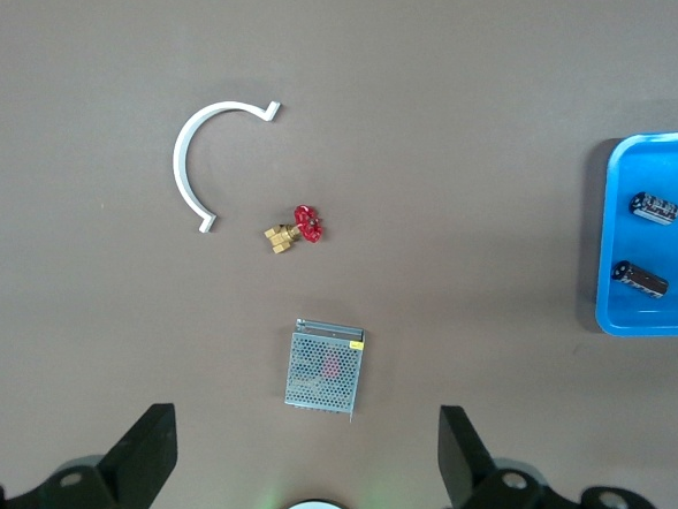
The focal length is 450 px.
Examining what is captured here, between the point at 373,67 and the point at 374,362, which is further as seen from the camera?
the point at 374,362

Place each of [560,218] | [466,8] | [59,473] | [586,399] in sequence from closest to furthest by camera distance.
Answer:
1. [59,473]
2. [466,8]
3. [560,218]
4. [586,399]

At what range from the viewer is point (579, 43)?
22.09 inches

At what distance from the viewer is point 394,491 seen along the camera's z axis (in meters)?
0.69

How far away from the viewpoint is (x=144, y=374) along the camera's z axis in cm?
67.6

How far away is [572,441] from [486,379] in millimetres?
167

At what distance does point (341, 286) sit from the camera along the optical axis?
2.083ft

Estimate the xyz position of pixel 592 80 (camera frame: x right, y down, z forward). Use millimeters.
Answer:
(322, -222, 568)

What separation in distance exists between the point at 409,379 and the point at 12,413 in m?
0.63

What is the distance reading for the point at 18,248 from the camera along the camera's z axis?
647 mm

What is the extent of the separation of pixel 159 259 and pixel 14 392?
334 millimetres

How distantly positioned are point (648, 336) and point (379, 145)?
466mm

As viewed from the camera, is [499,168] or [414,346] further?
[414,346]

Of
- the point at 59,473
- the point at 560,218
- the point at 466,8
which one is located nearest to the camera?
the point at 59,473

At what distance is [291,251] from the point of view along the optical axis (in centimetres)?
62.9

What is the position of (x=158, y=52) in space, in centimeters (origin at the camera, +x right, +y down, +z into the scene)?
(-23.9, -26.7, 58.7)

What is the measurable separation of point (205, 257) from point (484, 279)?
39.5 centimetres

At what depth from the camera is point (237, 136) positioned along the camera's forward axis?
1.977ft

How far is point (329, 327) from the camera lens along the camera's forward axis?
63.9 cm

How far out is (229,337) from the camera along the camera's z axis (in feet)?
2.16

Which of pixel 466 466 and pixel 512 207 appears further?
pixel 512 207

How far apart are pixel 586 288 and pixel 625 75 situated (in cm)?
27.9

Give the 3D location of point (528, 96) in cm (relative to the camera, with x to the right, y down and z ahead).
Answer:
(24.4, -20.4, 57.6)
